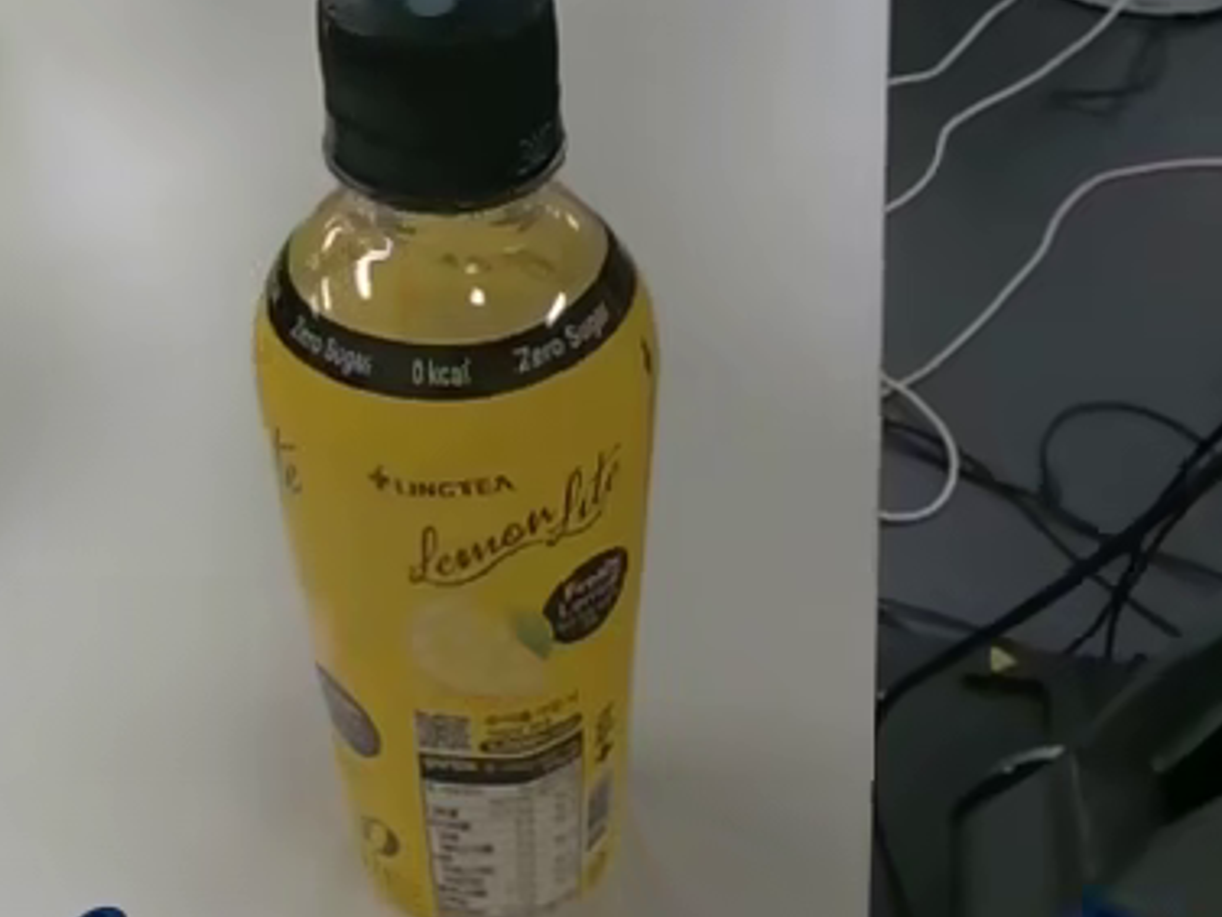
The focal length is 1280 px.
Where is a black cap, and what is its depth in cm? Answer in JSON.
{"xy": [437, 69], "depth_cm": 15.1}
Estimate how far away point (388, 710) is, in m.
0.23
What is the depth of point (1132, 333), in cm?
163.5
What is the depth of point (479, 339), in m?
0.17
